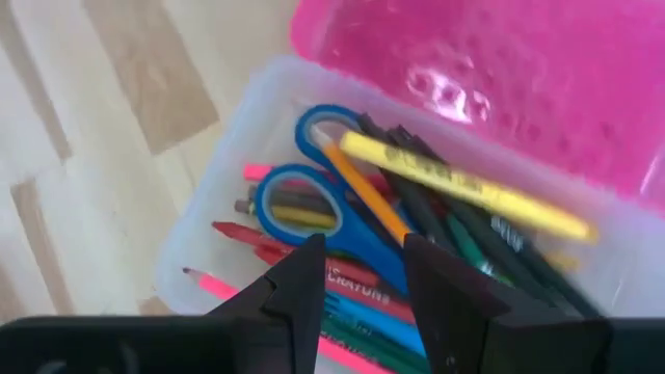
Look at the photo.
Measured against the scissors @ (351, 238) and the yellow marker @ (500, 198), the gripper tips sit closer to the scissors.
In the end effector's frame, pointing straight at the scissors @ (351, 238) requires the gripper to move down.
